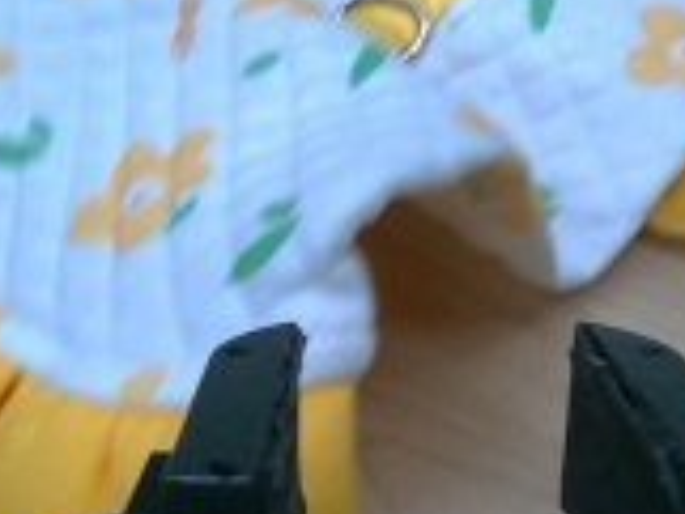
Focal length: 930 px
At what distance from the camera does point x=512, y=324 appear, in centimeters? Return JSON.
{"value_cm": 18.8}

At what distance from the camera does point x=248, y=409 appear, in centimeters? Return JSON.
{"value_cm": 8.2}

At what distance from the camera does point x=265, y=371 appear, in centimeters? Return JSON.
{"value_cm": 8.9}

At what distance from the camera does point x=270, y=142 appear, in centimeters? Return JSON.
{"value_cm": 17.3}

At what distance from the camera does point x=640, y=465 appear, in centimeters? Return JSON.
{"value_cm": 7.9}

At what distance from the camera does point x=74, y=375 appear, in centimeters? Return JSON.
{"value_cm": 16.5}

